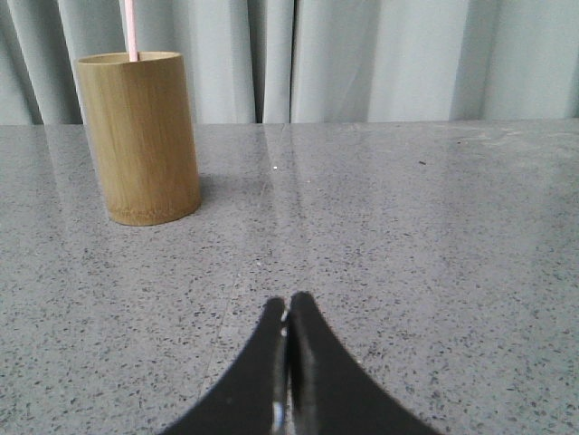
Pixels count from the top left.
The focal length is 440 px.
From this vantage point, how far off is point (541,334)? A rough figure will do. 237 mm
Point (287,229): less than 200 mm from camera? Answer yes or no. no
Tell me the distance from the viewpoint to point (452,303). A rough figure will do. 264 mm
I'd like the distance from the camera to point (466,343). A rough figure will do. 233 mm
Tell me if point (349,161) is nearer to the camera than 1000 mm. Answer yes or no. yes
